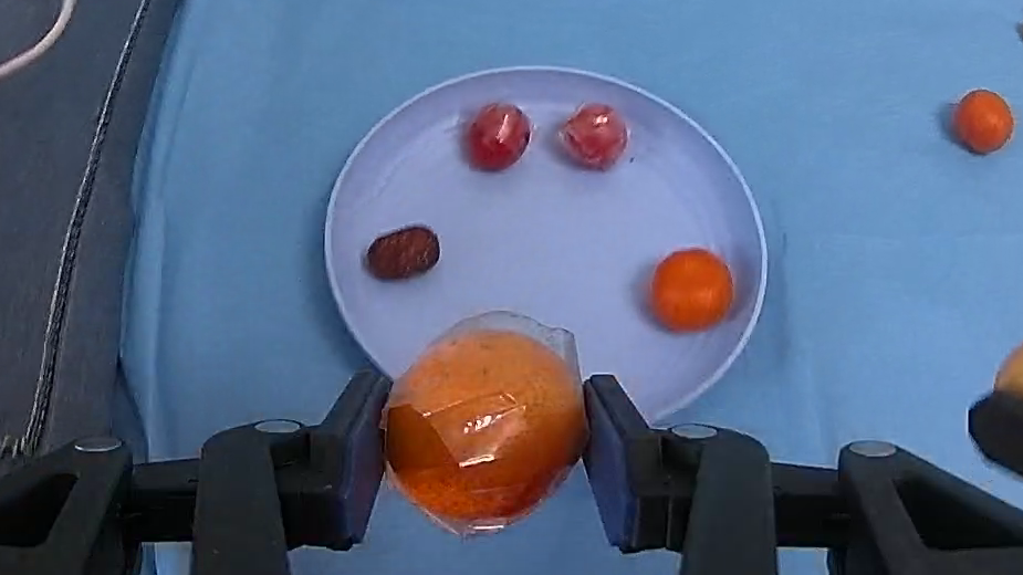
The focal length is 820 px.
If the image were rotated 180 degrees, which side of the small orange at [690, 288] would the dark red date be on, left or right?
right
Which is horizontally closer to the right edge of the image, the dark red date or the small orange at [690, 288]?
the small orange
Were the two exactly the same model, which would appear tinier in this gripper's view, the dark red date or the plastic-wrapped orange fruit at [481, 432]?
the dark red date
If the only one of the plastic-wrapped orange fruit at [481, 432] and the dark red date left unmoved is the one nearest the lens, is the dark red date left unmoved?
no
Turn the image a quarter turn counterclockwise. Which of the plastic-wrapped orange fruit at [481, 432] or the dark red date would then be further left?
the dark red date
